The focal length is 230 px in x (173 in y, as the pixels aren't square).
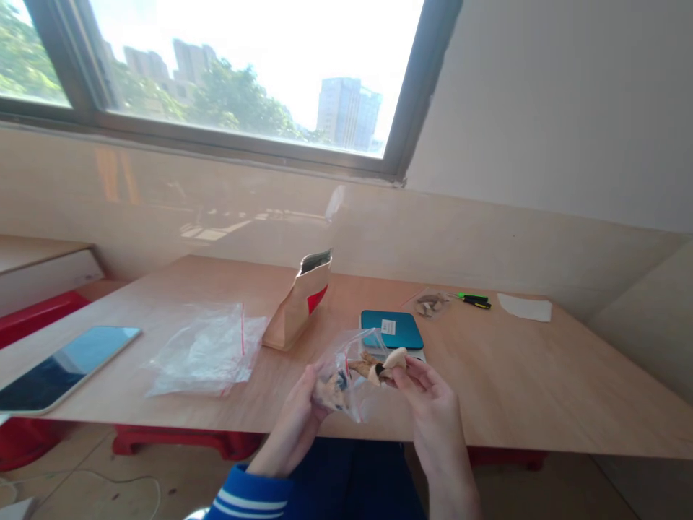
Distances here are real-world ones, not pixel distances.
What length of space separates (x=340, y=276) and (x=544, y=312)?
64.4cm

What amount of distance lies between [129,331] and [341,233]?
0.579m

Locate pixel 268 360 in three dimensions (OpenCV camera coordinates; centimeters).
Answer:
(-13.9, 24.2, 42.8)

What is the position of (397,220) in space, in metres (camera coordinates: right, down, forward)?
(0.158, -0.160, 0.692)

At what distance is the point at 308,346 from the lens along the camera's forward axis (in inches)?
18.20

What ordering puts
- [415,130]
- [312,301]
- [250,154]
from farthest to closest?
1. [250,154]
2. [415,130]
3. [312,301]

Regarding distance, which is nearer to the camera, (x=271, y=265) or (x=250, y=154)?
(x=250, y=154)

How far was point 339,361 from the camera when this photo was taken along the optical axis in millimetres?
283

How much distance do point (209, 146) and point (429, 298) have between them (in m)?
0.771

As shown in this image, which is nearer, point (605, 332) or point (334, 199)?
point (605, 332)

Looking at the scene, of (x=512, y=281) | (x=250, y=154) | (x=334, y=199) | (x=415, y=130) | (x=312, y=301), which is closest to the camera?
(x=312, y=301)

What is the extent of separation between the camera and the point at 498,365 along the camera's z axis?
0.455 meters

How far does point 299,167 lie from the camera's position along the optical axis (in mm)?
602

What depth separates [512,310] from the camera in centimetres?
64.3

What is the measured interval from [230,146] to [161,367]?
61.7 centimetres

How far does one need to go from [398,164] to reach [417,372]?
23.13 inches

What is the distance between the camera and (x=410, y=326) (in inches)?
20.05

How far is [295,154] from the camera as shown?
1.918ft

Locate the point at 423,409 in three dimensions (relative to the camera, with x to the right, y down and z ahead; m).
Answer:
(0.079, 0.206, 0.229)

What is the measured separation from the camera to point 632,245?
619mm

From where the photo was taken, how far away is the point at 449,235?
0.664 m

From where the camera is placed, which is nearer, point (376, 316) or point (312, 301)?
point (312, 301)

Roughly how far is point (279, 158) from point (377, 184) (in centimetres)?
25.6
